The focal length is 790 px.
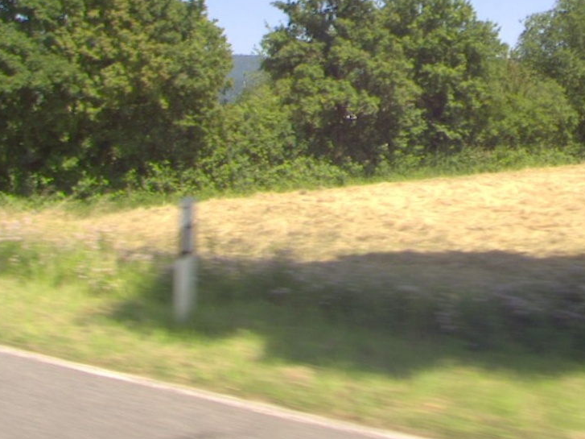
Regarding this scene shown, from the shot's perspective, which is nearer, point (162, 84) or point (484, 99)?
point (162, 84)

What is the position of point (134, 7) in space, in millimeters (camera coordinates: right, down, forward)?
(-5399, -7099, 27813)

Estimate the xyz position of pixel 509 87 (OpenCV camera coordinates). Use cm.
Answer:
(1351, -785, 4751)

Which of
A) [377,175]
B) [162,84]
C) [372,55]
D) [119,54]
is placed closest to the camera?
[119,54]

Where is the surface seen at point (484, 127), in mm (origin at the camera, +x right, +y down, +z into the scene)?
(11253, -5115, 44948)

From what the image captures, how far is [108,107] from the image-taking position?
89.0ft

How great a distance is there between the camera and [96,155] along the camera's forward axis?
29478 mm

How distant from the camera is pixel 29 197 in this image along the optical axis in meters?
27.3

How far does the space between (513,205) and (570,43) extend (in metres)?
30.3

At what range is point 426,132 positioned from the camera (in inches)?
1637

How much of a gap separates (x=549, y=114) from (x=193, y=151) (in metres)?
26.1

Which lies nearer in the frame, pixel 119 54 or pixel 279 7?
pixel 119 54

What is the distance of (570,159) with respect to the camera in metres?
51.0

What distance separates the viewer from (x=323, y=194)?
33.0 metres

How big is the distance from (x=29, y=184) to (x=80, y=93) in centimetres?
344

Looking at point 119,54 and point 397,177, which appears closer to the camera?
point 119,54

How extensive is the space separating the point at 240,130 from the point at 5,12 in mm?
11206

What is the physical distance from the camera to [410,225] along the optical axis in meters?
20.1

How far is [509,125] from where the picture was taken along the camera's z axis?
45.6 metres

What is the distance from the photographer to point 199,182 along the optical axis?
106 ft

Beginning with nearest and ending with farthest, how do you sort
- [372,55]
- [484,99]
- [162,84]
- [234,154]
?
[162,84] < [234,154] < [372,55] < [484,99]

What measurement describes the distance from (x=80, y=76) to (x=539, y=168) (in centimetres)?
3090

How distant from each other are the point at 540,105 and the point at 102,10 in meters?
29.7
